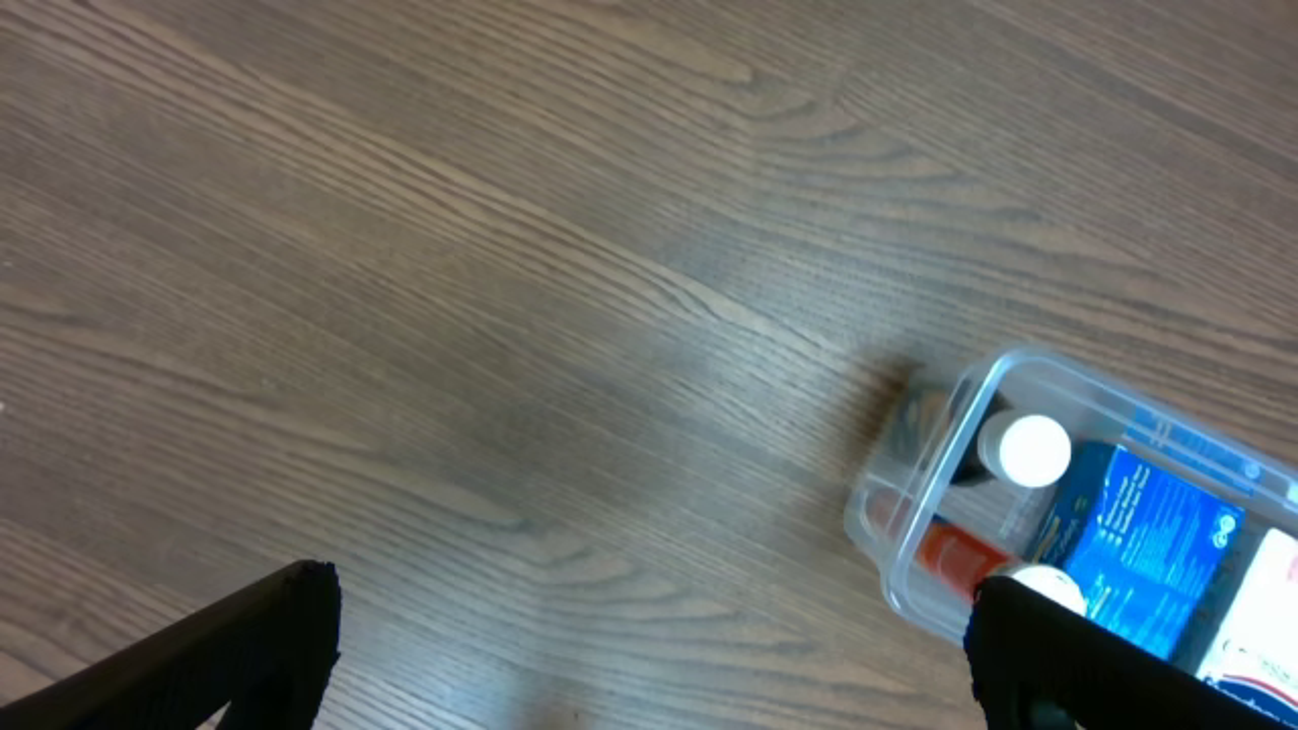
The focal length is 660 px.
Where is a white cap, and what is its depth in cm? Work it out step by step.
Position in the image: (1025, 445)
Opposite edges: (1018, 483), (1029, 413)
Span in the image = √((1029 − 1018)² + (483 − 413)²) = 71 px
Real span ≈ 2.9 cm
Distance = focal length × real span ÷ span in the image = 660 × 2.9 ÷ 71 = 27.0 cm
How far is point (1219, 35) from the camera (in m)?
0.38
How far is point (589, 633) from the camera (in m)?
0.37
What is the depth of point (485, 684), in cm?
37.1
